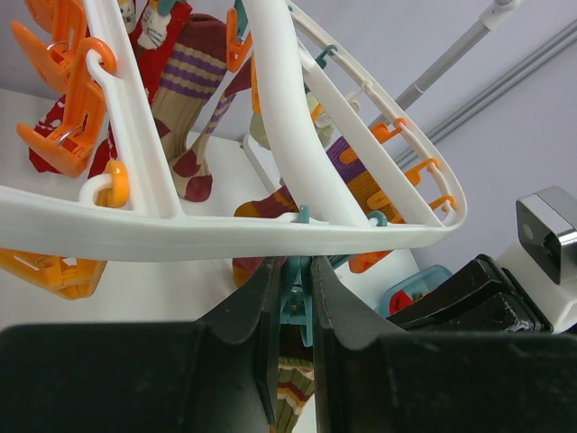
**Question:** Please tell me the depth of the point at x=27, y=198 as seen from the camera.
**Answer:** Around 7.6 centimeters.

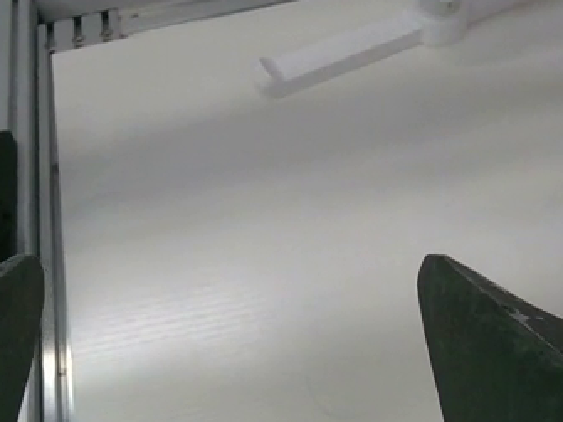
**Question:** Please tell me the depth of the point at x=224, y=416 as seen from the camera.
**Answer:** Around 43.6 centimeters.

